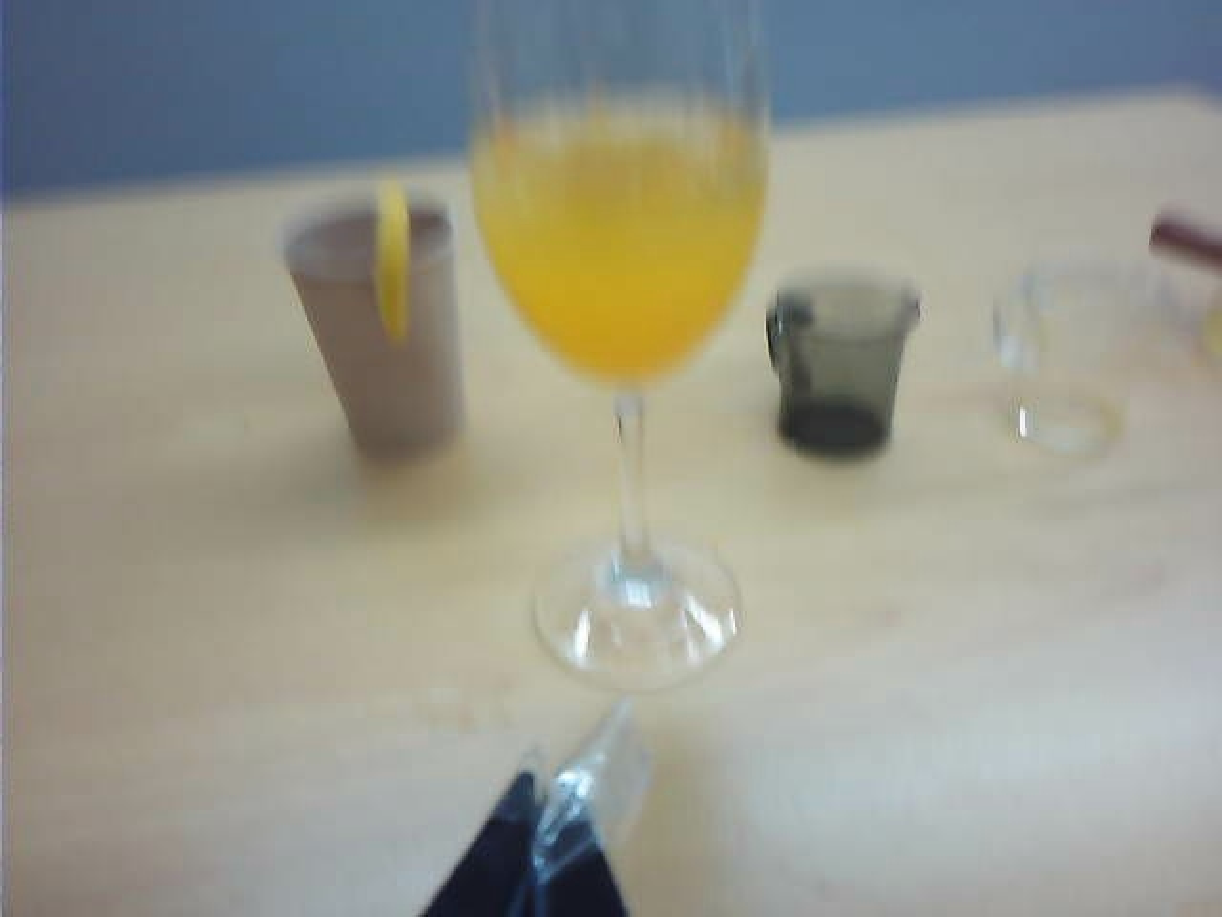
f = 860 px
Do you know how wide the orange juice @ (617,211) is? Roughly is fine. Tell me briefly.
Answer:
7cm, roughly.
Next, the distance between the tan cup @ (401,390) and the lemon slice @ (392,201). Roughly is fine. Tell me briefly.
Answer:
I'd say 9cm.
